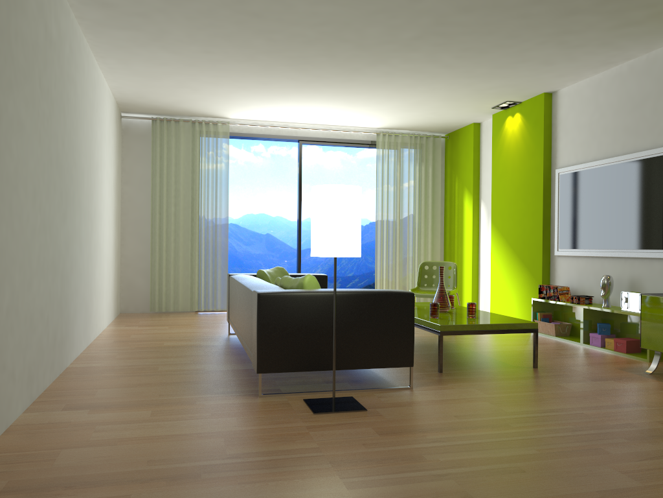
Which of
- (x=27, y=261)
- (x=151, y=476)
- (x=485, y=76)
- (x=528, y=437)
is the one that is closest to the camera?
(x=151, y=476)

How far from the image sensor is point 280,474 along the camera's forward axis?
7.46 feet

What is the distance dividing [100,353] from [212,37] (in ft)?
9.13

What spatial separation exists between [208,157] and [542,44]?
14.9 ft

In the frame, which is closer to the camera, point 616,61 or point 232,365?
point 232,365

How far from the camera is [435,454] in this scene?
2.51 metres

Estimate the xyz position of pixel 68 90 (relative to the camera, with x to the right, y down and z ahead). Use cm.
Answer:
(-191, -115, 418)

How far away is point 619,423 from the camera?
2997 millimetres

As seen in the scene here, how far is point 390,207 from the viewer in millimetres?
8426

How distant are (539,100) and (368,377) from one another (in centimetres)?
408

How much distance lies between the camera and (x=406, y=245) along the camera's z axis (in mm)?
8459

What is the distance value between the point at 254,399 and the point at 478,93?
453 cm

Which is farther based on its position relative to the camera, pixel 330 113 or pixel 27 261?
pixel 330 113

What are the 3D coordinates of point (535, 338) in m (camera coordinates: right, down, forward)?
(1.55, 0.68, 4.36)

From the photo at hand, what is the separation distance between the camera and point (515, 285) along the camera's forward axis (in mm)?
6860

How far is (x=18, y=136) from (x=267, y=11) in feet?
6.87

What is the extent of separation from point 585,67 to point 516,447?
416 centimetres

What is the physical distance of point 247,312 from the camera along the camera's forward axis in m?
3.99

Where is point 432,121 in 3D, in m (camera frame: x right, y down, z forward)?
(1.38, -1.74, 7.85)

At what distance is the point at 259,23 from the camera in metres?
4.47

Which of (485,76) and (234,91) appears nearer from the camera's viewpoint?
(485,76)

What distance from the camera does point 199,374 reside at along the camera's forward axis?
4.03 m

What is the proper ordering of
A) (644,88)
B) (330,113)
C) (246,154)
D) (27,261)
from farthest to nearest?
(246,154) → (330,113) → (644,88) → (27,261)
